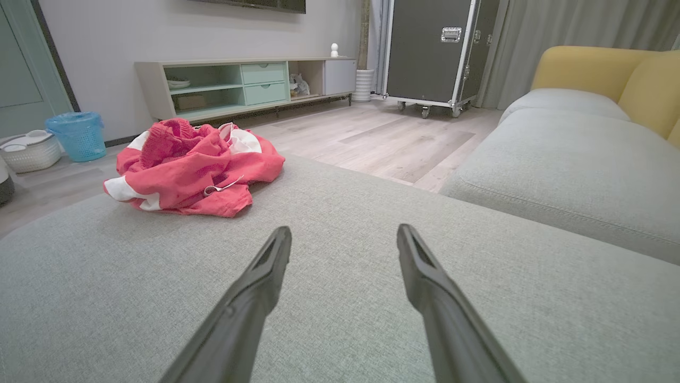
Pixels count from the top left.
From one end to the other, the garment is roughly 23.1 cm.
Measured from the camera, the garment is 30.4 cm away.
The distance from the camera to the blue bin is 138.8 cm.
